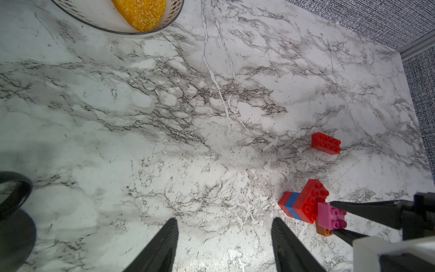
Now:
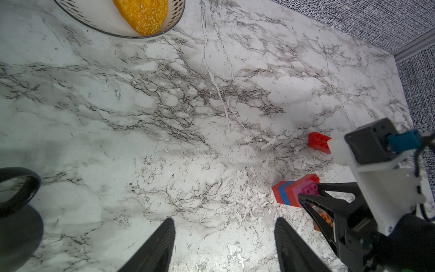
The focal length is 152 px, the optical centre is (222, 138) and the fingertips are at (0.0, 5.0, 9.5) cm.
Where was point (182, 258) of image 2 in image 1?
[181, 264]
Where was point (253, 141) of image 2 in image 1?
[254, 142]
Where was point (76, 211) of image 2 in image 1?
[70, 215]
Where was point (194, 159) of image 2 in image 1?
[194, 161]
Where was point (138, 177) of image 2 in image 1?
[135, 180]
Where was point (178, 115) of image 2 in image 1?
[177, 115]
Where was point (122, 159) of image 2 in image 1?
[118, 162]
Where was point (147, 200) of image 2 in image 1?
[144, 203]
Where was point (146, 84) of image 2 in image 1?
[143, 83]
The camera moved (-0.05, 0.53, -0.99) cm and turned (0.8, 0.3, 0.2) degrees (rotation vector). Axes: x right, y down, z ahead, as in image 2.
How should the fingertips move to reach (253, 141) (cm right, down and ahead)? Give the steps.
Same point in image 1: (254, 142)
Lens distortion: small
With the camera's turn undone = (254, 142) rotated by (-0.8, -0.3, -0.2) degrees = (253, 144)
Parallax in y = 144 − 141 = 3 px, too small to triangulate
Depth ≈ 30.8 cm
Right of the camera = (x − centre x) × depth / focal length = (253 − 222) × 30.8 / 152 = 6.3 cm
Down from the camera = (y − centre y) × depth / focal length = (141 − 138) × 30.8 / 152 = 0.6 cm
From the fingertips = (right, down, depth) − fingertips = (6.3, 0.6, 30.8) − (0.0, 5.0, 9.5) = (6.3, -4.4, 21.3) cm
If I closed now, would that point be between the fingertips? no
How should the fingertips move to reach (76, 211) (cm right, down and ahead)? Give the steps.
Same point in image 1: (70, 215)
Lens distortion: small
With the camera's turn undone = (70, 215) rotated by (-0.8, -0.3, -0.2) degrees = (68, 219)
Parallax in x = 68 − 76 = -8 px, too small to triangulate
Depth ≈ 20.0 cm
Right of the camera ≈ -19.3 cm
Down from the camera ≈ 9.0 cm
From the fingertips = (right, down, depth) − fingertips = (-19.3, 9.0, 20.0) − (0.0, 5.0, 9.5) = (-19.3, 4.0, 10.5) cm
If I closed now, would that point be between the fingertips? no
